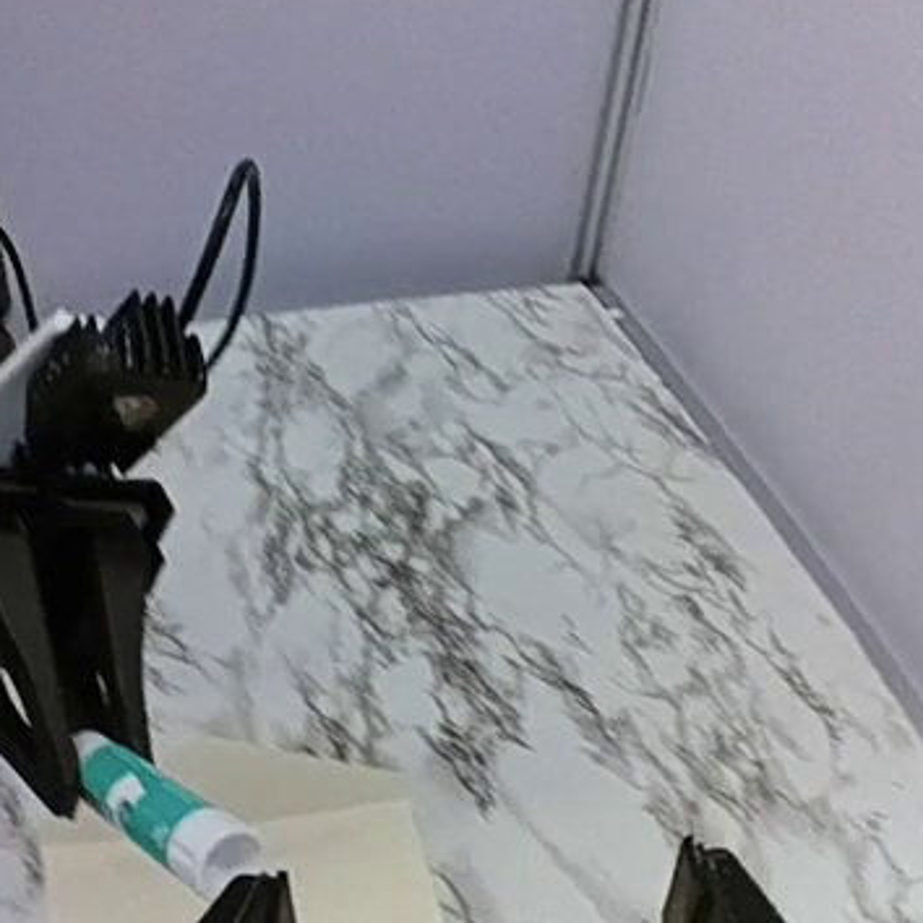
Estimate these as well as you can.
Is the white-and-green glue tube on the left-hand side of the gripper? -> Yes
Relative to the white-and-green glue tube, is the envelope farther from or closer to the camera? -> Farther
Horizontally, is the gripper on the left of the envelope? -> No
